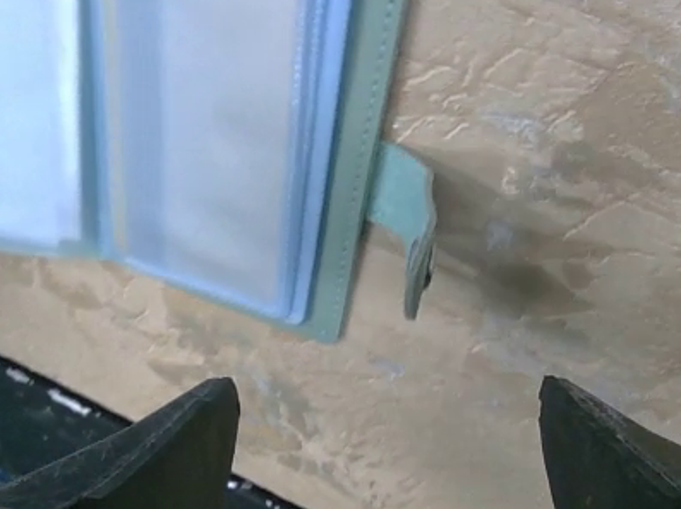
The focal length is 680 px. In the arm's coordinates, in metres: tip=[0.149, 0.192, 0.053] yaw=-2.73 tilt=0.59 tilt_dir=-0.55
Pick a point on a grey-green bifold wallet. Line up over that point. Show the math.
Grey-green bifold wallet: pixel (139, 81)
Spot straight below the gripper: (438, 324)
Offset right in the picture ≈ -0.075 m
Offset up in the picture ≈ 0.063 m
Picture right, in the arm's axes = (cos(yaw), sin(yaw)) = (cos(-2.73), sin(-2.73)) = (-0.916, -0.400)
Picture up, in the arm's axes = (-sin(yaw), cos(yaw)) = (0.400, -0.916)
Move = offset right × picture right + offset up × picture up = -0.075 × (-0.916, -0.400) + 0.063 × (0.400, -0.916) = (0.094, -0.028) m
New position = tip + move = (0.149, 0.192) + (0.094, -0.028) = (0.243, 0.164) m
Distance to move = √(0.094² + (-0.028)²) = 0.098 m
Lined up to begin with (within 0.02 m)? 0.098 ≥ 0.02, so no
